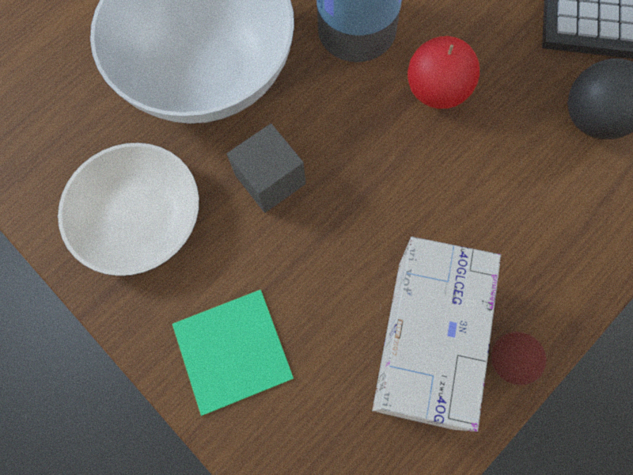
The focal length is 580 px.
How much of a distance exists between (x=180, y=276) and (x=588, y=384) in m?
1.119

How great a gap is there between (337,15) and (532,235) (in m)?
0.250

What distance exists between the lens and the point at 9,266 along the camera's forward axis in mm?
1407

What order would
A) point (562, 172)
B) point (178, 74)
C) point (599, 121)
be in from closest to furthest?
point (599, 121) < point (562, 172) < point (178, 74)

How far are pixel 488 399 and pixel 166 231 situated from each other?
29.8cm

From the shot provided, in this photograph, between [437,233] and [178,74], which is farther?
[178,74]

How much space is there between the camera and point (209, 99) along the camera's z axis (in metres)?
0.532

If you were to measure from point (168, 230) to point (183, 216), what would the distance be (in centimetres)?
1.9

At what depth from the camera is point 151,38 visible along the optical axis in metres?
0.542

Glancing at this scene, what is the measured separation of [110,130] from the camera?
0.530 m

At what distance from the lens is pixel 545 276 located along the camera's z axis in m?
0.478

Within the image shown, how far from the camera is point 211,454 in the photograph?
0.443 m

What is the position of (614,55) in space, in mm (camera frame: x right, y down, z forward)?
(277, -170, 535)

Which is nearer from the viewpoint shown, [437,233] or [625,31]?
[437,233]

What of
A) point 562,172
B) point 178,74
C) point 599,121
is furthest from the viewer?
point 178,74

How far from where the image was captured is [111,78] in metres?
0.484

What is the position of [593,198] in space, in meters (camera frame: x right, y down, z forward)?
(0.239, -0.034, 0.498)

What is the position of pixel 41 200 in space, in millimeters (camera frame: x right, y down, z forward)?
(-244, -33, 511)

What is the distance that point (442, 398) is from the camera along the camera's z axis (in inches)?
14.78

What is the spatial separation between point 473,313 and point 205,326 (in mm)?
214

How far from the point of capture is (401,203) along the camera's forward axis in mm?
501

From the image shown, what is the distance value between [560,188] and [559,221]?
0.030 m
